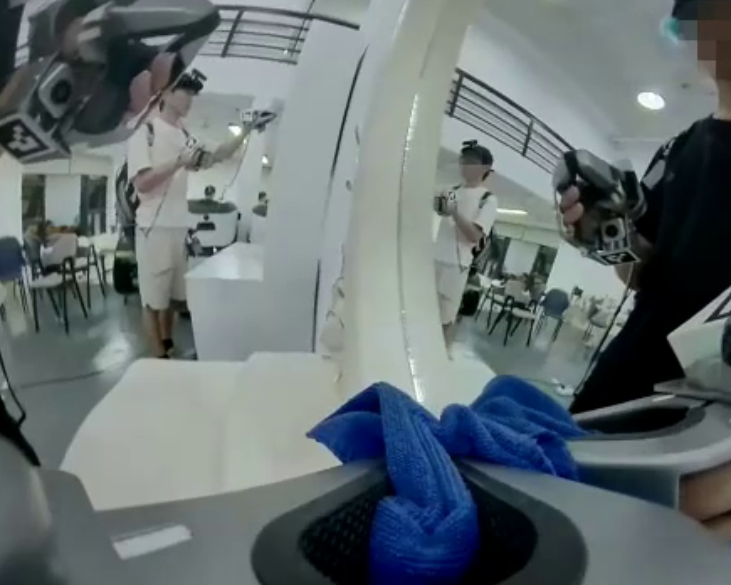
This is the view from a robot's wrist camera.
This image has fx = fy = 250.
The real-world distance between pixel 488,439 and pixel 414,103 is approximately 308 mm.
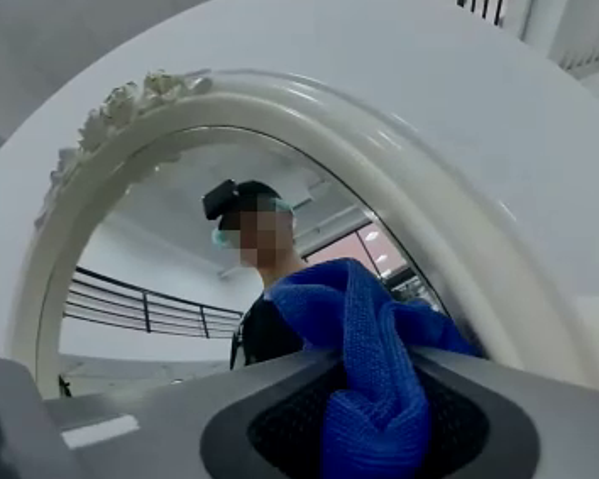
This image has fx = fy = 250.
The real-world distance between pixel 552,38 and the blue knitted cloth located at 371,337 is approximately 2673 mm.
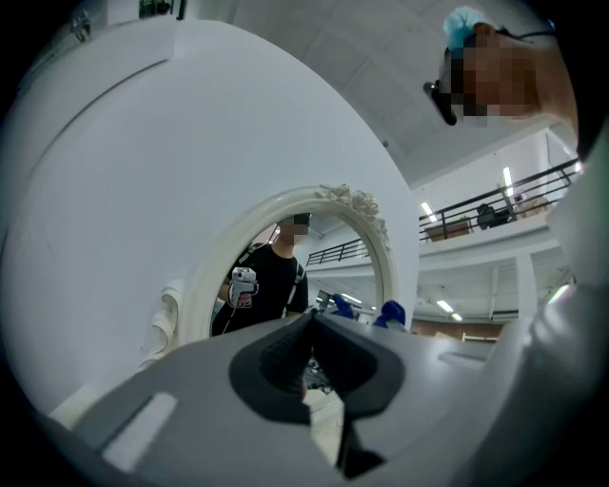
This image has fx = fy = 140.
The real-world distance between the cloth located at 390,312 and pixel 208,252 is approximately 392 mm.
